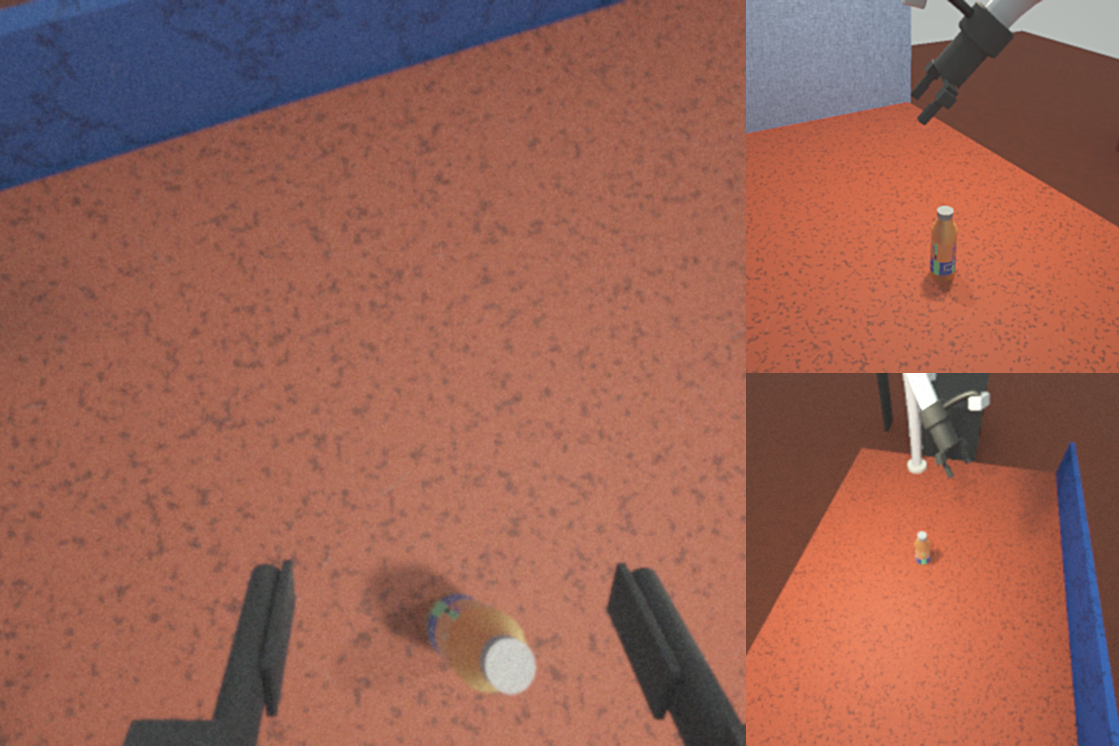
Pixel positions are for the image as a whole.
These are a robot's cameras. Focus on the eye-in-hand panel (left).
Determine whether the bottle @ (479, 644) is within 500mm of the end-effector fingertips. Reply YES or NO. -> YES
